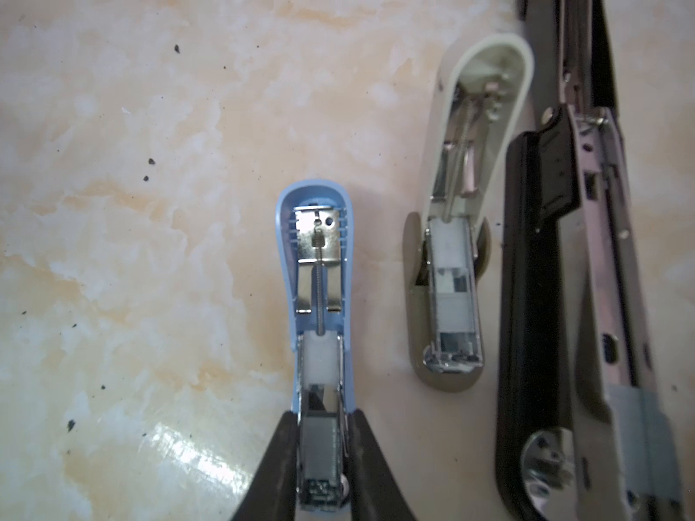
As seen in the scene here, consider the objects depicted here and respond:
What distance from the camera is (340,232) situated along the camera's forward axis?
3.90 inches

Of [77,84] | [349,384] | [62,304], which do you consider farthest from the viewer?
[77,84]

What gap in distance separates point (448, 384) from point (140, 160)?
0.596 feet

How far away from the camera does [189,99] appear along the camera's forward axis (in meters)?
0.160

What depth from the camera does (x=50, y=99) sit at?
159mm

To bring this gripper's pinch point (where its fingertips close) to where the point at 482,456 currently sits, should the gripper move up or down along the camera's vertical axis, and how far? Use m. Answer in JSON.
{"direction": "down", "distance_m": 0.019}

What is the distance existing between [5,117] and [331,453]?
0.251 metres

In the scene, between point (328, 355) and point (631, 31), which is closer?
point (328, 355)

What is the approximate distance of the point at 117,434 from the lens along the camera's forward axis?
11.4 centimetres

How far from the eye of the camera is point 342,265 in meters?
0.102

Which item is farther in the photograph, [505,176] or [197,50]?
[197,50]

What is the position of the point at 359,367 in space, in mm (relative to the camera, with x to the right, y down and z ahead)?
(5, 42, 124)

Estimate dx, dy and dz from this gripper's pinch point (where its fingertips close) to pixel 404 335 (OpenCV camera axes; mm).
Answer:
(34, -20, 33)

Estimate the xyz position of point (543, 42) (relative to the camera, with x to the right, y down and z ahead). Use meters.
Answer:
(0.092, -0.097, 0.147)

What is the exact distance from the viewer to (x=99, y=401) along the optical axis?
0.385 feet

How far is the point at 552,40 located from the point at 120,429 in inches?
9.74

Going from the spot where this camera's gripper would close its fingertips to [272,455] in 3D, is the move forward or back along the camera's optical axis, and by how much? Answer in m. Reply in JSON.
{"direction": "back", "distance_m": 0.022}

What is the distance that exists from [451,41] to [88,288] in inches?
8.99

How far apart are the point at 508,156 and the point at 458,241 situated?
6.6 cm

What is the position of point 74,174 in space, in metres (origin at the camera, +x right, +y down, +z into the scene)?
(-0.150, -0.044, 0.146)

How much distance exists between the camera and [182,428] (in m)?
0.116

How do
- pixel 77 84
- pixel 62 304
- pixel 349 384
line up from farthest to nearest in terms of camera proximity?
1. pixel 77 84
2. pixel 62 304
3. pixel 349 384

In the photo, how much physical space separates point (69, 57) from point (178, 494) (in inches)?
9.49

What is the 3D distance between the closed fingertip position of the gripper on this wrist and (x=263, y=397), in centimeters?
3.7

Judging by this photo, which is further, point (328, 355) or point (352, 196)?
point (352, 196)

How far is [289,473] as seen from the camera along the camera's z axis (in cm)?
7.1

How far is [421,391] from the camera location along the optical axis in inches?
4.79
